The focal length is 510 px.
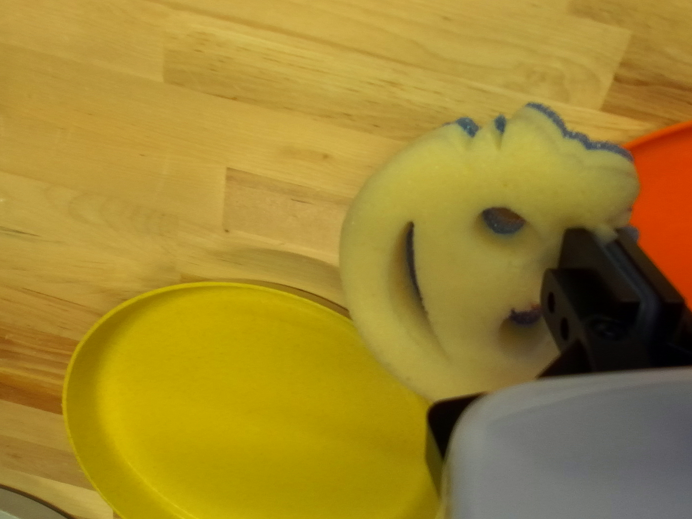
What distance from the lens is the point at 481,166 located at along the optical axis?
146 millimetres

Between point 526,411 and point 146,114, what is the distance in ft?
0.846

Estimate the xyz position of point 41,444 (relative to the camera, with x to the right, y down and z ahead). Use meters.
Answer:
(-0.224, 0.137, 0.397)

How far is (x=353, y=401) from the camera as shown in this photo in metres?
0.321

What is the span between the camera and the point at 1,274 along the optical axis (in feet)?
1.104

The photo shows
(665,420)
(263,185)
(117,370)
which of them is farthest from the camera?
(117,370)

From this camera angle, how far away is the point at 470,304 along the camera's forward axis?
0.166m

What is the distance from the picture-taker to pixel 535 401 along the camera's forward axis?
72 mm

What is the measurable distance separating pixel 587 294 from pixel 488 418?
2.70 inches

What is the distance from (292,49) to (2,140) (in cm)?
17.3

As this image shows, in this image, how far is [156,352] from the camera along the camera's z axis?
0.335 m

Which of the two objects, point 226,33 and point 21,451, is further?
point 21,451

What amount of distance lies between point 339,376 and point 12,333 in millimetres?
219

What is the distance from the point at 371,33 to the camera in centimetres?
23.5

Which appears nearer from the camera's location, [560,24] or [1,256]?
[560,24]

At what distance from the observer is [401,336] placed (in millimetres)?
179

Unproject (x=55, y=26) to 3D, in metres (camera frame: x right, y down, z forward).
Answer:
(-0.141, -0.114, 0.264)

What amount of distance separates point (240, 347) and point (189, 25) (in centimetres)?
18.0

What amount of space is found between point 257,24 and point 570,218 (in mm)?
176

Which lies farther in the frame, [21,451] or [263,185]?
[21,451]

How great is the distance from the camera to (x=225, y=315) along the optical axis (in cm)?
31.3

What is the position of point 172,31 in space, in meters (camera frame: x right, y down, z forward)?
(-0.082, -0.109, 0.254)

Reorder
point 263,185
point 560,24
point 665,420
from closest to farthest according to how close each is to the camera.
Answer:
point 665,420, point 560,24, point 263,185
